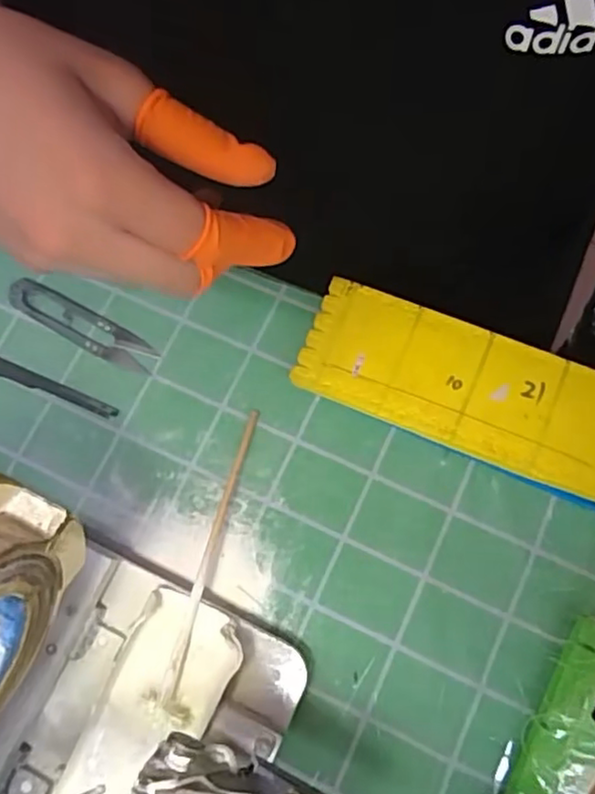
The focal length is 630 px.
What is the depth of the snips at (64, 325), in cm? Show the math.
Edges: (8, 293), (148, 370)
Real size ~ 9.8 cm
Size in the image = sqrt((148 - 8)**2 + (370 - 293)**2) = 160 px
Distance from the camera = focal length * real size / size in the image = 630 * 9.8 / 160 = 38.6 cm
